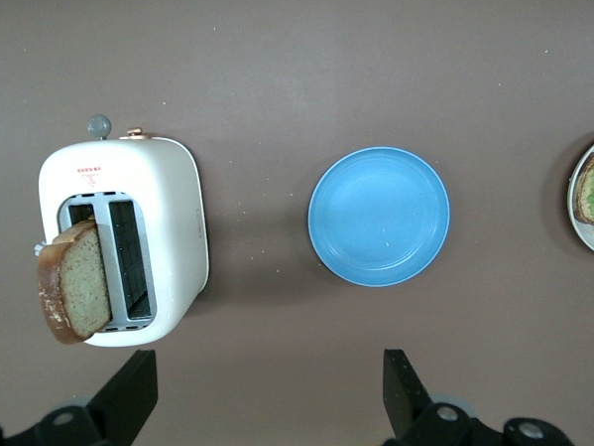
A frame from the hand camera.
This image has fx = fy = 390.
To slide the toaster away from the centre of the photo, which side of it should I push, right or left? right
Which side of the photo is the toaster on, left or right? left
